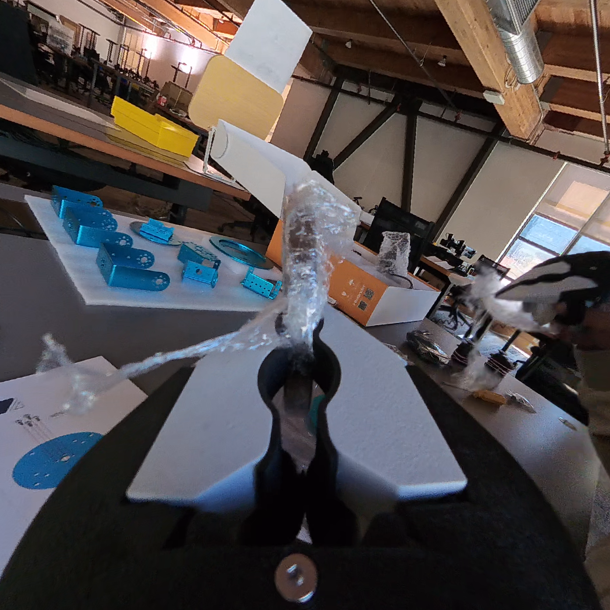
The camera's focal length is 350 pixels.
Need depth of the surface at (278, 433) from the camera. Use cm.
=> 7.5 cm
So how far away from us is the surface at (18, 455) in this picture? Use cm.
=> 18.7 cm
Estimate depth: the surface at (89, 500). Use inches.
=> 2.4 in
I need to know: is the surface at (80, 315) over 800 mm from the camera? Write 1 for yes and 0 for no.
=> 0
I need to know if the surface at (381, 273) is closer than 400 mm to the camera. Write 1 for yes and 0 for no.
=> 0
